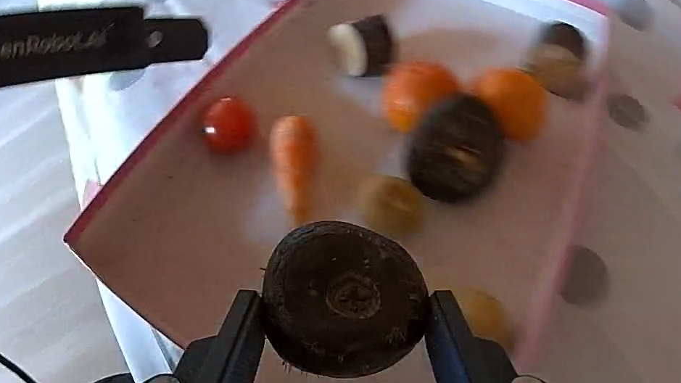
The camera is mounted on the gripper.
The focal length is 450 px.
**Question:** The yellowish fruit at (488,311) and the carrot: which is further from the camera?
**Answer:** The carrot.

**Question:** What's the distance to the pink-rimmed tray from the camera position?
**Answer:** 19.0 centimetres.

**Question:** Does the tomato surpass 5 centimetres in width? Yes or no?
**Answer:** No.

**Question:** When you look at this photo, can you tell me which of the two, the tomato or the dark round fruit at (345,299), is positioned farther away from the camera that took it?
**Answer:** The tomato.

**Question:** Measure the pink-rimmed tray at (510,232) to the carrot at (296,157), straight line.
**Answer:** 10.2 centimetres.

